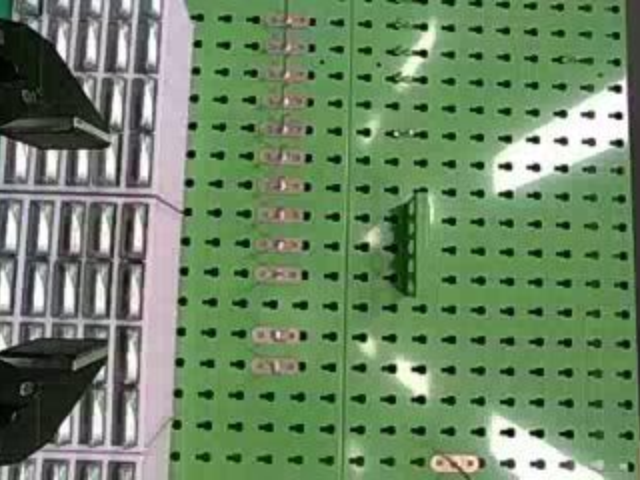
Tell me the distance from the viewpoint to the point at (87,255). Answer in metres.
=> approximately 0.543 m
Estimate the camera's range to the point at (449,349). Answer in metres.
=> approximately 0.734 m
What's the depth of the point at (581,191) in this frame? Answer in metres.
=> approximately 0.778 m
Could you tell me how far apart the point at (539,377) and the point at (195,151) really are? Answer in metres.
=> approximately 0.697 m
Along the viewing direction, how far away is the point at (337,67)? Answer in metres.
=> approximately 0.766 m
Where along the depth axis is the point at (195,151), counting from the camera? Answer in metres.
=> approximately 0.734 m
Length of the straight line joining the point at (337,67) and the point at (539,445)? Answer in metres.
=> approximately 0.728 m
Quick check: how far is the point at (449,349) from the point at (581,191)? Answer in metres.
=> approximately 0.362 m
